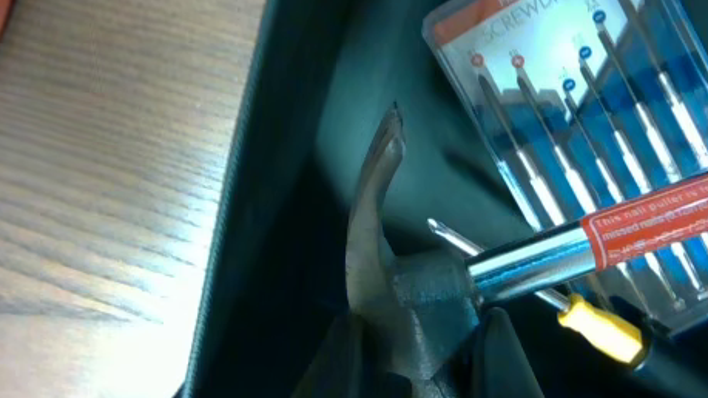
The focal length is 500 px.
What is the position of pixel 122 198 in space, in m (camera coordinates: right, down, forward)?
(-0.086, -0.001, 0.191)

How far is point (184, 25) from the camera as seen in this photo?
175 mm

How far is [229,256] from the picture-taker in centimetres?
11.3

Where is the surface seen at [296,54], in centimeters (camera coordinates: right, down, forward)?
(-1.4, -3.5, 12.0)

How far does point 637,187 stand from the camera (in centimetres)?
16.1

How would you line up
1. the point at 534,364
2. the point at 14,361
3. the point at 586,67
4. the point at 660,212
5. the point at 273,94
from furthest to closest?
the point at 14,361, the point at 534,364, the point at 586,67, the point at 273,94, the point at 660,212

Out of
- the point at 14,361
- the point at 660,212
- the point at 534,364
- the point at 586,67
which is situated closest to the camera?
the point at 660,212

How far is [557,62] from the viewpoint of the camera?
6.28 inches

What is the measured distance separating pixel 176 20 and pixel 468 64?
4.04 inches

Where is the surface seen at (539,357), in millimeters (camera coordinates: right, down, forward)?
(67, 57, 179)

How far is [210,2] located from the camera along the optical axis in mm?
173

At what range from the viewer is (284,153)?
138mm

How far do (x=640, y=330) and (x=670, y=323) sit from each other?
28 millimetres

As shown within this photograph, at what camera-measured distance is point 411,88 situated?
0.169 m

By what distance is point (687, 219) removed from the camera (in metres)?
0.087

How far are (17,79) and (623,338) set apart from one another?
224mm

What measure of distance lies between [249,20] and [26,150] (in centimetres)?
9.7

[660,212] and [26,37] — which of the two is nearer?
[660,212]

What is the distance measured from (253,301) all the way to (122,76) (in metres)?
0.099

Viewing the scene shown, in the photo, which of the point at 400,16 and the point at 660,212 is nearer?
the point at 660,212

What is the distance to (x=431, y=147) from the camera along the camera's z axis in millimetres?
173

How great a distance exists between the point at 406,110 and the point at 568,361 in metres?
0.107
